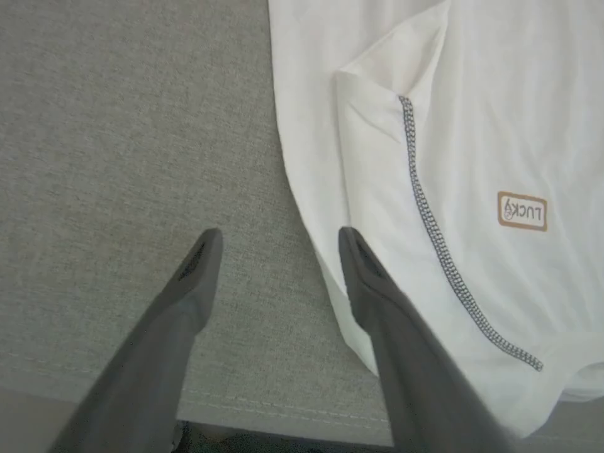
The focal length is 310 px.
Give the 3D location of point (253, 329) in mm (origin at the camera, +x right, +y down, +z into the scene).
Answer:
(-26, 54, 161)

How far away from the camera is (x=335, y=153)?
178mm

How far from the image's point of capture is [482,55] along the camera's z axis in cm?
22.6

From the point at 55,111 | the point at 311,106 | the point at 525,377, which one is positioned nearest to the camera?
the point at 55,111

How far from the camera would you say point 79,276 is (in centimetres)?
13.5

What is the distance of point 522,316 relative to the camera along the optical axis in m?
0.212

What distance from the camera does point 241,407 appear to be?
0.159 metres

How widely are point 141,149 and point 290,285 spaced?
10.4 cm

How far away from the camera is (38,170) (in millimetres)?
131

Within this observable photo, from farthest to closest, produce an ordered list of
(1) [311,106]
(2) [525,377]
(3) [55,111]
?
(2) [525,377], (1) [311,106], (3) [55,111]

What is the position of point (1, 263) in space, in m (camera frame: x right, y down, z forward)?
(-0.136, 0.017, 0.124)

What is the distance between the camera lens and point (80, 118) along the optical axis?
0.138 m

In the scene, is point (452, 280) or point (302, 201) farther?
point (452, 280)

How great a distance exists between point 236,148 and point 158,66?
6.0cm

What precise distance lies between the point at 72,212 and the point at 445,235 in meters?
0.205

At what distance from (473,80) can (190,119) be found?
0.192 m

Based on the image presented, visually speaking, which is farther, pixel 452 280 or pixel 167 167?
pixel 452 280

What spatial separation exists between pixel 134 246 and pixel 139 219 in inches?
0.55

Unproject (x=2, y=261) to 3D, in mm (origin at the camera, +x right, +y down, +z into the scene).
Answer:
(-136, 16, 124)

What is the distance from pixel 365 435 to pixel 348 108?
0.188 metres

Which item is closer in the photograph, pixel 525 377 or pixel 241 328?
pixel 241 328

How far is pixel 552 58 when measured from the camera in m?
0.260

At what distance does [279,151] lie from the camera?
6.66 inches
